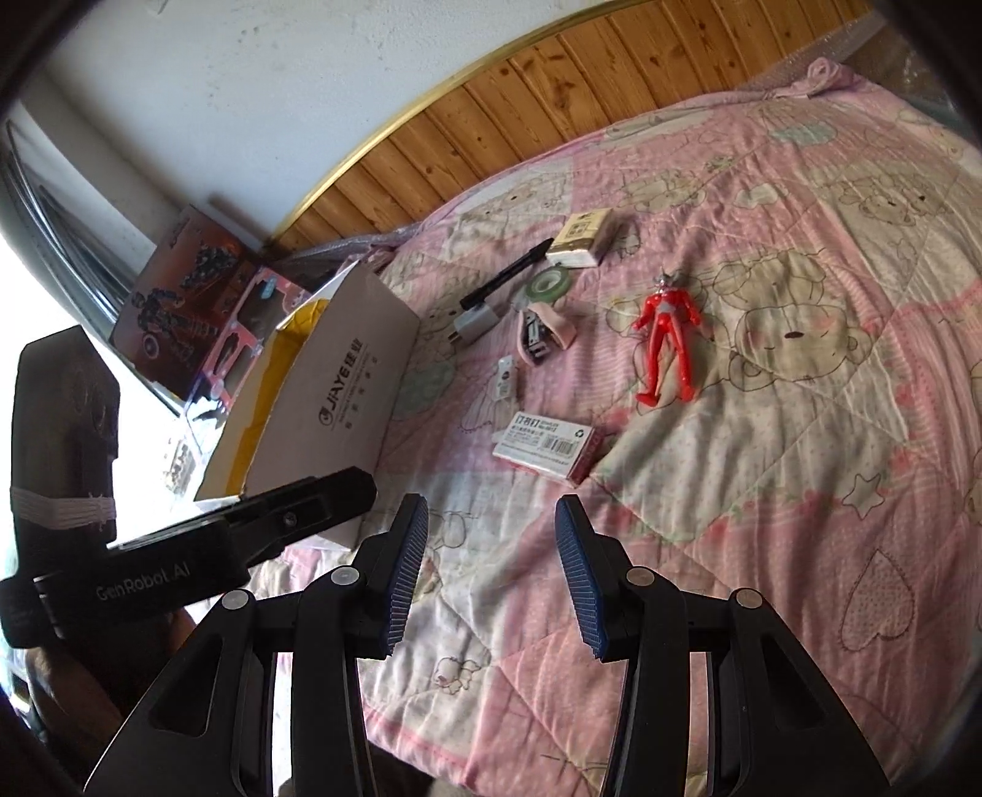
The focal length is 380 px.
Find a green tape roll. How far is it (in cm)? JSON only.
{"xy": [550, 283], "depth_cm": 36.5}
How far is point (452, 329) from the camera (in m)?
0.43
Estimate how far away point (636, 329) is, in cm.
26.1
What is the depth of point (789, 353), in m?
0.18
